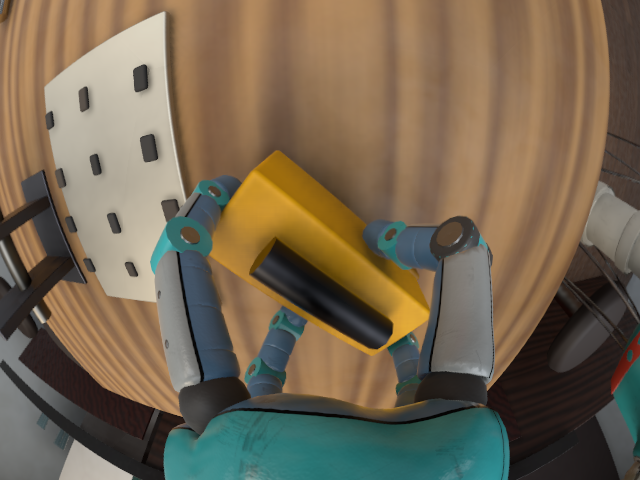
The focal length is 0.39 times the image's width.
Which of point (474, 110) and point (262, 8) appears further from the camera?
point (474, 110)

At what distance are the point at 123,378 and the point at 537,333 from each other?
1.709 meters

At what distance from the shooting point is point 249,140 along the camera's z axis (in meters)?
0.125

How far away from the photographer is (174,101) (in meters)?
0.112

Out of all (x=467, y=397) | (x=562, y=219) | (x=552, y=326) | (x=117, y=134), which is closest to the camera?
(x=467, y=397)

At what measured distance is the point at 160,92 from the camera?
4.09 inches

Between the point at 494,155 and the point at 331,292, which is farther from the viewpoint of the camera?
the point at 494,155

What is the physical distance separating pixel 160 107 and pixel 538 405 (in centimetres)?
140.3

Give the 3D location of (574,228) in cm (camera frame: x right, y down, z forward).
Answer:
(22.8, -1.0, 14.2)

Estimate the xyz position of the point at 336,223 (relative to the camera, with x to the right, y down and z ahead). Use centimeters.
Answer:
(0.6, -0.6, 9.6)

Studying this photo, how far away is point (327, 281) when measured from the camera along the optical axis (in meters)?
0.086

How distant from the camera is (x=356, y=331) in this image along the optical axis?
9.0 centimetres

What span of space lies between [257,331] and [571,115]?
1.004 ft

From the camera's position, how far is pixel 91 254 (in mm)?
161

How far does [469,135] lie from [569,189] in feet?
0.375

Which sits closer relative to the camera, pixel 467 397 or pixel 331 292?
pixel 467 397

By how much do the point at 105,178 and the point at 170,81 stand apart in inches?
3.33

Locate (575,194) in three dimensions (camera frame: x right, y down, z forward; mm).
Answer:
(210, -37, 128)

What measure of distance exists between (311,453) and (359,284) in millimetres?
76

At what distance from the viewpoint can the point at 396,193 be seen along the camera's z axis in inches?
5.45

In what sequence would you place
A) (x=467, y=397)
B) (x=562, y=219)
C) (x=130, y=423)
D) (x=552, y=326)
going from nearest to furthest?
(x=467, y=397) → (x=562, y=219) → (x=130, y=423) → (x=552, y=326)

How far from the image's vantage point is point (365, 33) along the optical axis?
0.313 ft

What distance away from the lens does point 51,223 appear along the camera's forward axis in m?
0.149
